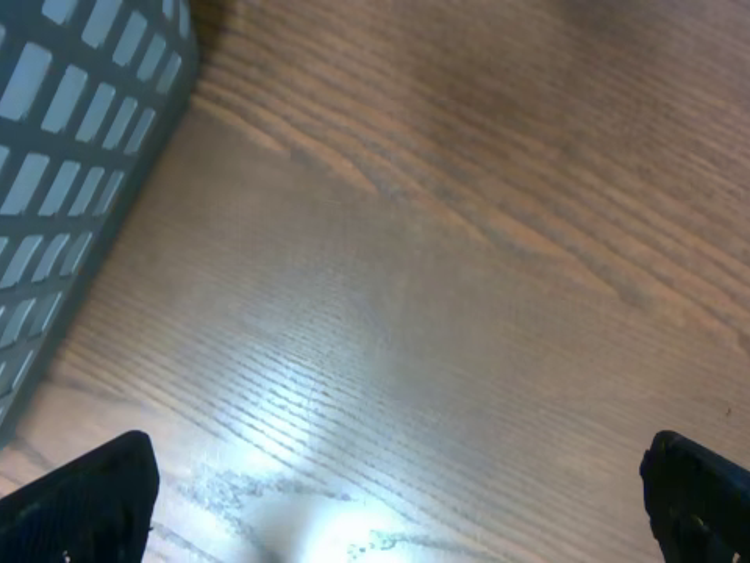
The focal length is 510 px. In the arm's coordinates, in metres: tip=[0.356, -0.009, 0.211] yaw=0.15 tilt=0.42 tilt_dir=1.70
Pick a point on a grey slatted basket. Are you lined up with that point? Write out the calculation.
Grey slatted basket: pixel (41, 85)
Where the gripper would land: (388, 325)
Offset right in the image: about -0.124 m
Offset up in the image: about 0.100 m
Image right, in the arm's axes = (cos(yaw), sin(yaw)) = (cos(0.15), sin(0.15)) = (0.989, 0.149)
Image up, in the arm's axes = (-sin(yaw), cos(yaw)) = (-0.149, 0.989)
Move = offset right * image right + offset up * image up = -0.124 * (0.989, 0.149) + 0.100 * (-0.149, 0.989) = (-0.138, 0.080) m
Goal = tip + move = (0.356, -0.009) + (-0.138, 0.080) = (0.218, 0.071) m
Length of the move = sqrt((-0.138)^2 + 0.080^2) = 0.160 m
Lined up (within 0.02 m)? 0.160 >= 0.02, so no
